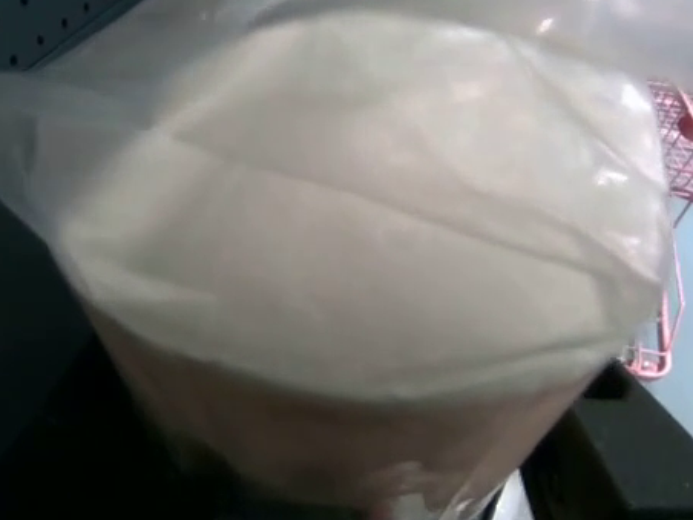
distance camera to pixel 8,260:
25.9 centimetres
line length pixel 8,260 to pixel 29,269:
1.3 centimetres
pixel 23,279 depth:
25.5 centimetres
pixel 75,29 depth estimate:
31.5 centimetres
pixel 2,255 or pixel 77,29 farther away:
Pixel 77,29
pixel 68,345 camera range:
23.8 centimetres
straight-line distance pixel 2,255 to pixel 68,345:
7.2 centimetres
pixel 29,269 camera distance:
26.0 centimetres
